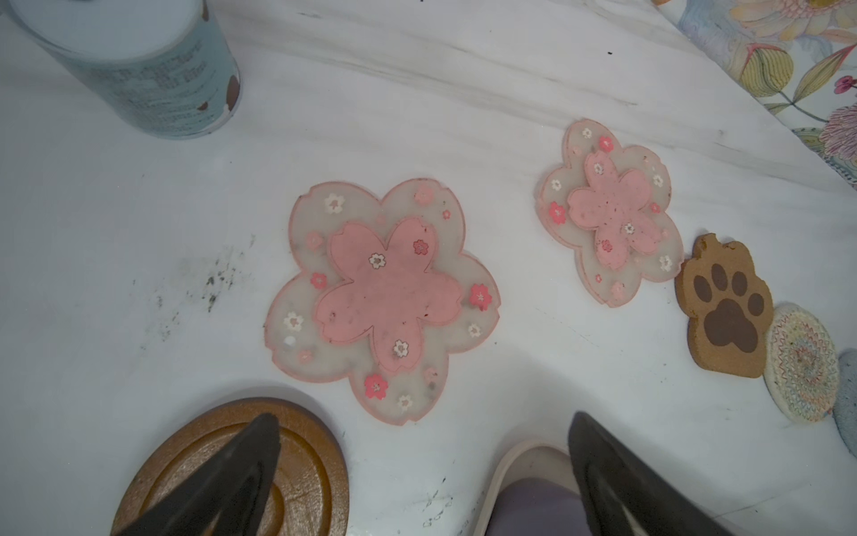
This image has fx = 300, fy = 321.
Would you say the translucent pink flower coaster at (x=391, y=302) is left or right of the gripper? left
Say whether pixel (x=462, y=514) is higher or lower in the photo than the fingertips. lower
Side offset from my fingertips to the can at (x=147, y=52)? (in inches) 4.9 in to the left
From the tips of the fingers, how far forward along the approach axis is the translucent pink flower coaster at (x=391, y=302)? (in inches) approximately 4.2 in
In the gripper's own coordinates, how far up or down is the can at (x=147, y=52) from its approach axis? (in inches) 4.2 in up
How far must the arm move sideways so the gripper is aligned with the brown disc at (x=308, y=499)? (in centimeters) 6.3 cm to the left
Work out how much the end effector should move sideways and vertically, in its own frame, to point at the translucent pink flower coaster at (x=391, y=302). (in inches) 0.8 in to the left; 1.0 in down
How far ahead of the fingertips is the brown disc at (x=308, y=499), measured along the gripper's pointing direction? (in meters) approximately 0.032 m
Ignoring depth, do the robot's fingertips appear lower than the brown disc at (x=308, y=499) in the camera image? no
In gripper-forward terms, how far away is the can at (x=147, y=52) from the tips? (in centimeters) approximately 10.2 cm
